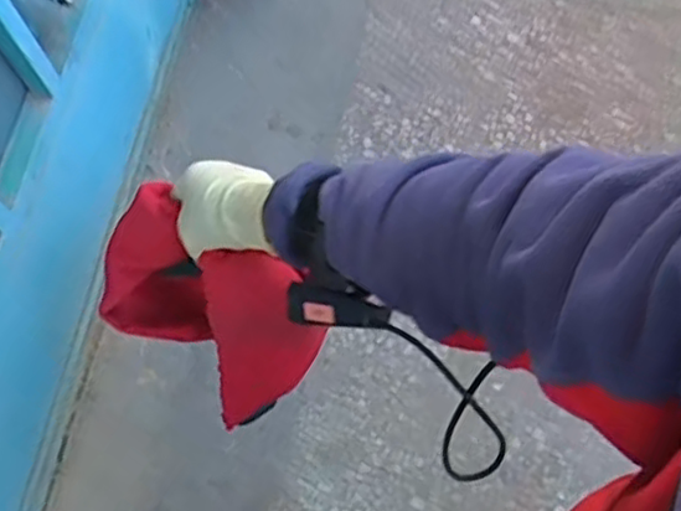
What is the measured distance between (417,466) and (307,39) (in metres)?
0.559

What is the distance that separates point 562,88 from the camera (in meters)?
1.008

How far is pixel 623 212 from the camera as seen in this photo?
0.968 ft

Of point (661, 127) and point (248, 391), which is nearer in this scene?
point (248, 391)

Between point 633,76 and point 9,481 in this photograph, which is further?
point 633,76

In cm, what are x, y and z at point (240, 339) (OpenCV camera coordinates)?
(-8.3, 6.9, 64.9)

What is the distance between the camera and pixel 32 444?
78.4 centimetres

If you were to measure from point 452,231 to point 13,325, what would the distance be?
1.547 ft

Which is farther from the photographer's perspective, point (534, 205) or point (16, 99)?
point (16, 99)

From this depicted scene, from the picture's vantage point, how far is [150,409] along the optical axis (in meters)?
0.869

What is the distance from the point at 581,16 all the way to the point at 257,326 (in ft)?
2.252

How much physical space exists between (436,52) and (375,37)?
0.083 m

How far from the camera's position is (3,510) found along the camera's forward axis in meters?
0.744

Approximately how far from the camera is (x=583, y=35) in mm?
1030

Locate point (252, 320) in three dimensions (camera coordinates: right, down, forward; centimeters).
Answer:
(-7.1, 5.3, 63.9)

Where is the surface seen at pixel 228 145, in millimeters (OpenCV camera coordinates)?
(-140, -138, 989)

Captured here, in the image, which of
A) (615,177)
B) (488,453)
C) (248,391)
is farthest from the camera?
(488,453)

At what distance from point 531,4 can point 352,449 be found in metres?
0.643

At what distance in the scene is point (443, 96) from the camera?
997mm

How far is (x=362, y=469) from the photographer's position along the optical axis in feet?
2.786

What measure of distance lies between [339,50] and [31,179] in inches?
18.80

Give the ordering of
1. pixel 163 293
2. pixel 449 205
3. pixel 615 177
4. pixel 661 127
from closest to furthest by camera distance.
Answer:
pixel 615 177, pixel 449 205, pixel 163 293, pixel 661 127

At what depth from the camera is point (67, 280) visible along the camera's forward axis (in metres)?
0.795
